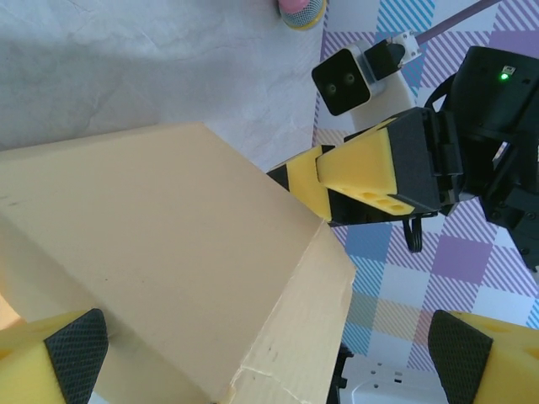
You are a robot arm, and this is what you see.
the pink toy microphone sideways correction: right: 40 millimeters
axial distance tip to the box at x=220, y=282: 24 millimeters
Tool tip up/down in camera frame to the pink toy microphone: up
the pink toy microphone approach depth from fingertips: 342 millimeters
